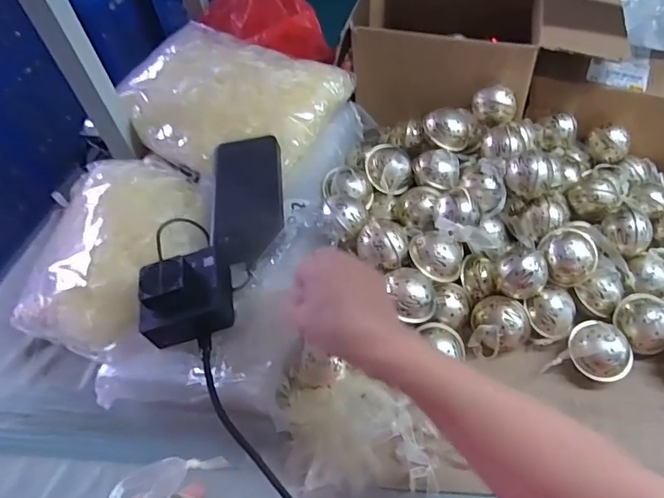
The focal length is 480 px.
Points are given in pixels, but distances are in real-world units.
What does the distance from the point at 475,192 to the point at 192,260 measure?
31.1 centimetres

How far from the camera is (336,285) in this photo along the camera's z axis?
375 millimetres

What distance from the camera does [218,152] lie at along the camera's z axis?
57.7cm

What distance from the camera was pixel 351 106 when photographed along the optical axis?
687 mm

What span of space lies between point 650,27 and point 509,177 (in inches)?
15.18

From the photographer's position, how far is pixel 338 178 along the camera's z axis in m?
0.565

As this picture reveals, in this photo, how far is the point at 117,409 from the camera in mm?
496

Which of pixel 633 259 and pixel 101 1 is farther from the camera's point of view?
pixel 101 1

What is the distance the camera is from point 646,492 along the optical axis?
0.252 metres

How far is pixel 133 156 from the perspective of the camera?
2.250ft

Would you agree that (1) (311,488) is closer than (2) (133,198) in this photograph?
Yes

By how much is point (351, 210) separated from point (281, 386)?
0.191 meters

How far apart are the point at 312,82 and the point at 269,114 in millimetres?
72

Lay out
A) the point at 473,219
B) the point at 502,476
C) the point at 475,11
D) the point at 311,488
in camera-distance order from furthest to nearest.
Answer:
the point at 475,11
the point at 473,219
the point at 311,488
the point at 502,476

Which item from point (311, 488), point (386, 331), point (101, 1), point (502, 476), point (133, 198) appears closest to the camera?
point (502, 476)

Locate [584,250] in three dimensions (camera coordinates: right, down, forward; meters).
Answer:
(0.265, 0.001, 0.471)

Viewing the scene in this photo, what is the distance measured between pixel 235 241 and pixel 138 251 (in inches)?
3.63

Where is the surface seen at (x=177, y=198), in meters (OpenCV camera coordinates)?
(-0.165, -0.056, 0.570)

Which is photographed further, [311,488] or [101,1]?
[101,1]

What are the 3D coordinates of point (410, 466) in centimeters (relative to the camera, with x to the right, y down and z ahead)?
(7.4, 19.8, 43.3)

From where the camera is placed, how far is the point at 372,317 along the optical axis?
361 millimetres

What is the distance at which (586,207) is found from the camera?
21.63 inches

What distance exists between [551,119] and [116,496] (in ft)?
1.966
